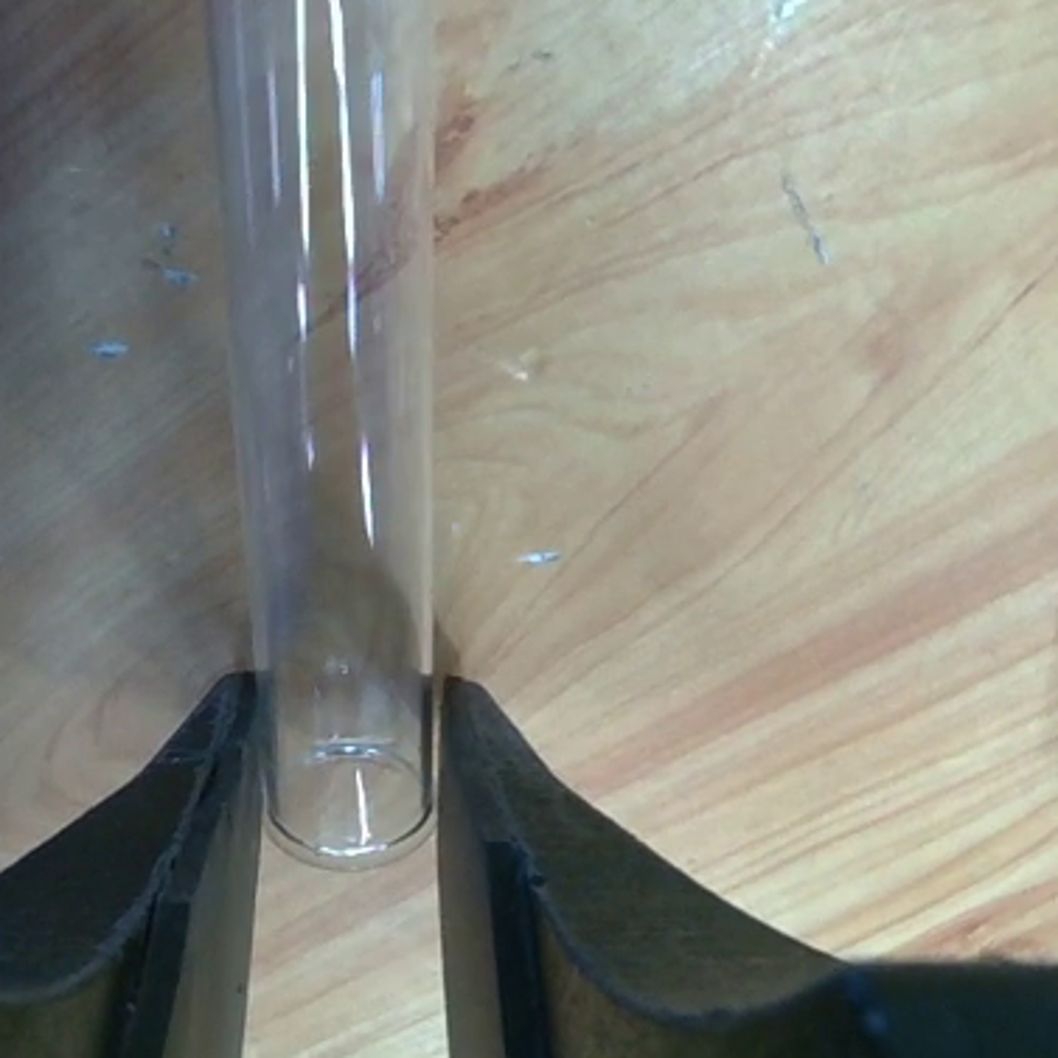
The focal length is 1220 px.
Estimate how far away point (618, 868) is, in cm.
8.9
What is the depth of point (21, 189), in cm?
11.9
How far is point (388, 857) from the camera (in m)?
0.162
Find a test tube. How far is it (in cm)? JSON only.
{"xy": [318, 4], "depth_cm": 10.9}
